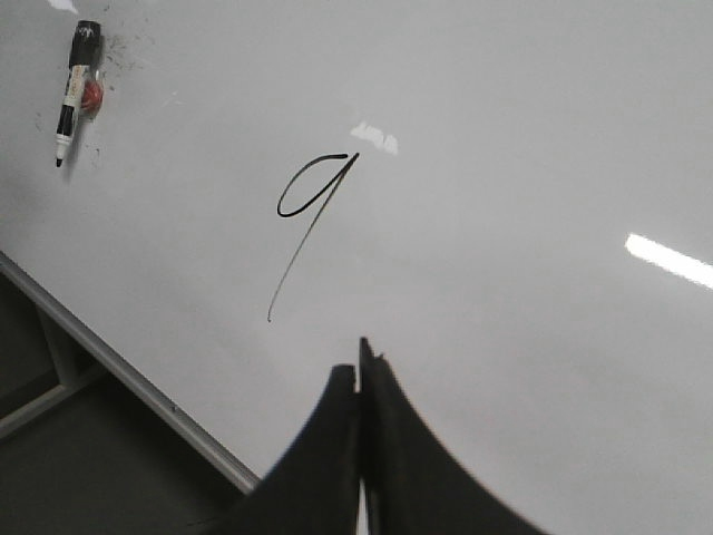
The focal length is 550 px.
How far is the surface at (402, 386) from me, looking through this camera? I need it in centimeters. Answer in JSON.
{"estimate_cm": 37.8}
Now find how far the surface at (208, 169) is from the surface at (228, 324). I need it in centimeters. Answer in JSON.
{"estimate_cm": 13.3}
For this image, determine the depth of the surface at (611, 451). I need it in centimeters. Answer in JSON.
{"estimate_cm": 31.6}
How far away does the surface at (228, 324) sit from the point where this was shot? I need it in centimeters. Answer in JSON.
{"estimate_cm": 45.2}
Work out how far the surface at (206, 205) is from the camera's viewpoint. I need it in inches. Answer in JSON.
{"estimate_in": 18.4}
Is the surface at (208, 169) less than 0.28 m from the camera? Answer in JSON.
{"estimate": false}
